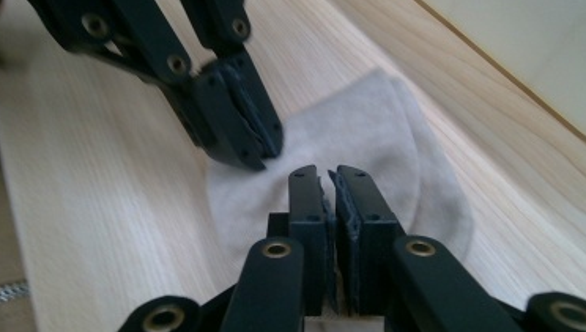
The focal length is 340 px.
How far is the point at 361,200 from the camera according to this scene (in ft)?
0.24

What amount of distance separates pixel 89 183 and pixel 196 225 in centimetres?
5.9

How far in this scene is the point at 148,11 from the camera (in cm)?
9.4

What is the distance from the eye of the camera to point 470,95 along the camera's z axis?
17.2 centimetres

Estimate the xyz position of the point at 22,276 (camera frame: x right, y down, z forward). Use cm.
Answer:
(-11.5, 4.7, 14.5)

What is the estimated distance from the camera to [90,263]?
0.471 ft

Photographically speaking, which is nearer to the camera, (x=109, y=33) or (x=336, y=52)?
(x=109, y=33)

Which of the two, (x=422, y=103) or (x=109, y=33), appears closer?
(x=109, y=33)

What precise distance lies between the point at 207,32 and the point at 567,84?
6.02 inches

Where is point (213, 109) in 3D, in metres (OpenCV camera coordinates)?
(-0.026, -0.018, 0.111)

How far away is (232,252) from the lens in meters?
0.13

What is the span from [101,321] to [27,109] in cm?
12.6

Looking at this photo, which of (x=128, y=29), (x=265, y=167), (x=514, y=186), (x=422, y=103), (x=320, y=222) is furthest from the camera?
(x=422, y=103)

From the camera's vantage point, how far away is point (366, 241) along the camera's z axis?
0.213 feet

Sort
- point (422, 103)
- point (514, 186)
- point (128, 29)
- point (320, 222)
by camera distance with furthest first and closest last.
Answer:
point (422, 103) > point (514, 186) > point (128, 29) > point (320, 222)

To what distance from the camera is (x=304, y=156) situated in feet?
0.39

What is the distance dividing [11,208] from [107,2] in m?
0.12

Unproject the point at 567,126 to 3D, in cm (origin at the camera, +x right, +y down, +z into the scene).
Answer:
(13.1, -1.9, 16.0)

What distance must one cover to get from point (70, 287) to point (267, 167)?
0.317ft

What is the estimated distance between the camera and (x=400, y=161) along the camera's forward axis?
0.11 m

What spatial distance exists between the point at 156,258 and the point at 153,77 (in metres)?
0.08

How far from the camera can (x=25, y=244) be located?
14.9 cm

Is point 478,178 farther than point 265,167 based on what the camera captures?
Yes
